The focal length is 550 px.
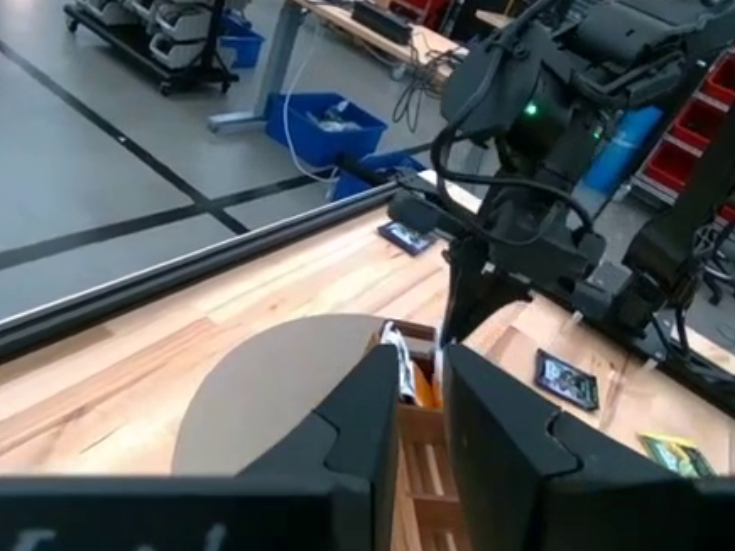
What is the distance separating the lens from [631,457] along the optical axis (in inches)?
2.43

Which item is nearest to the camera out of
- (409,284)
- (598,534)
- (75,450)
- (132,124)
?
(598,534)

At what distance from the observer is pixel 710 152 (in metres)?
0.58

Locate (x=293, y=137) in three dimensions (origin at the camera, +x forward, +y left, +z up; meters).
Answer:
(2.760, 0.375, 0.694)

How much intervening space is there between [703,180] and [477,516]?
0.64 meters

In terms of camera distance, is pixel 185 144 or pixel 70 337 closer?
pixel 70 337

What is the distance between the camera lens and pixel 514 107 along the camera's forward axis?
0.33 metres

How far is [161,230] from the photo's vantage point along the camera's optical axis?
197.7 cm

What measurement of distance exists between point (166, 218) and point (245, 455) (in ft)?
5.93

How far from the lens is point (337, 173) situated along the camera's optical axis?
2.62 m

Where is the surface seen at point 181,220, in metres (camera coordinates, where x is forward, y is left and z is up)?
(2.066, 0.700, 0.207)

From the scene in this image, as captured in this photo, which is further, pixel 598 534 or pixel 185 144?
pixel 185 144

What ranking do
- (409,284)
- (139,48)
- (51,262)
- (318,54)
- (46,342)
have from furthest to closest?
1. (318,54)
2. (139,48)
3. (51,262)
4. (409,284)
5. (46,342)

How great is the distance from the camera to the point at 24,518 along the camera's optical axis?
0.04 meters

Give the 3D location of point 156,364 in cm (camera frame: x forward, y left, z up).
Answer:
(43.3, 16.7, -7.0)

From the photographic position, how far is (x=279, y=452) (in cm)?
6.5

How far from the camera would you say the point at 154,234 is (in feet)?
6.38

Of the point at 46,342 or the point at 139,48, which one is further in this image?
the point at 139,48

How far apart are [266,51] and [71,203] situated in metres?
2.04

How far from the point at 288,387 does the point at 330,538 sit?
434mm

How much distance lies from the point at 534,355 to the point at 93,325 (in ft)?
1.49

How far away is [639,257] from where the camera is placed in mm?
681

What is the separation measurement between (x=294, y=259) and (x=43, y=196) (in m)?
1.68
